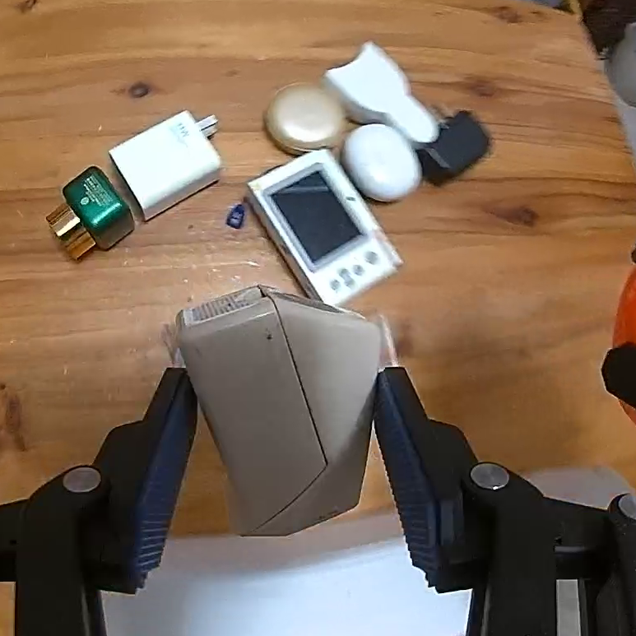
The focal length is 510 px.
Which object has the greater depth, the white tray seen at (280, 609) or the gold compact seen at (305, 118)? the gold compact
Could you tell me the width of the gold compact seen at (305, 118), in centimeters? about 5.5 cm
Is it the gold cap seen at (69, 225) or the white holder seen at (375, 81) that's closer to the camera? the gold cap
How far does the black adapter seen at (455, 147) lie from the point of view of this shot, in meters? about 0.330 m
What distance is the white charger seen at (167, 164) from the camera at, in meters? about 0.288 m
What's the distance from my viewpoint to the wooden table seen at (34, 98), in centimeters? about 31.5 cm
